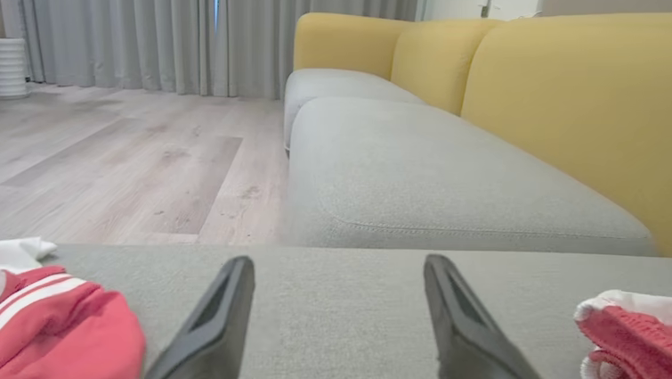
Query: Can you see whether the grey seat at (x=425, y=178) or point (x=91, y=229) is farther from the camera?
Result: point (x=91, y=229)
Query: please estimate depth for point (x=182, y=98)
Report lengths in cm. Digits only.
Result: 327.8
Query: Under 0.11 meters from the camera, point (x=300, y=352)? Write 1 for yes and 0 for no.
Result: 0
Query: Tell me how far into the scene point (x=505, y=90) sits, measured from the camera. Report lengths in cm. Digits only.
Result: 132.5
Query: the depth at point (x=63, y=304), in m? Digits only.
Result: 0.260
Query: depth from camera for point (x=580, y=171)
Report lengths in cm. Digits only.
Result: 92.6
